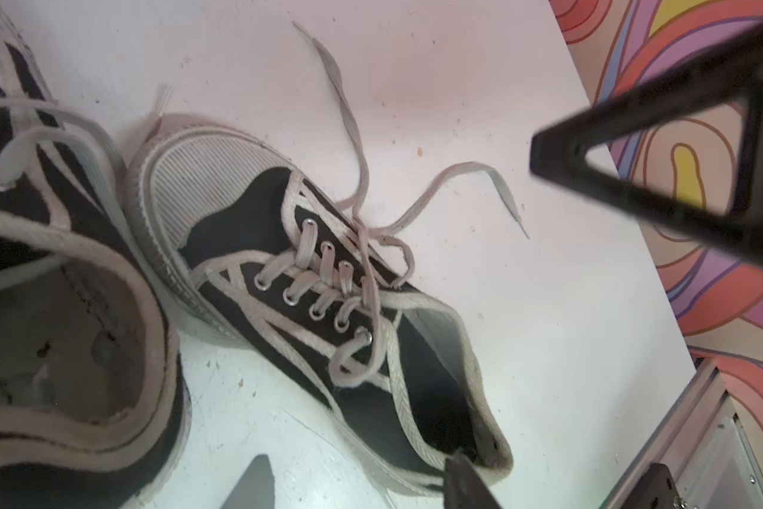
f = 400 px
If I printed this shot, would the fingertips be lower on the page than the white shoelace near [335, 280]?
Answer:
yes
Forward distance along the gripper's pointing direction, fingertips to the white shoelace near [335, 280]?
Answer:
11.6 cm
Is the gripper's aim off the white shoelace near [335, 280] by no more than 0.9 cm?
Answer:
no
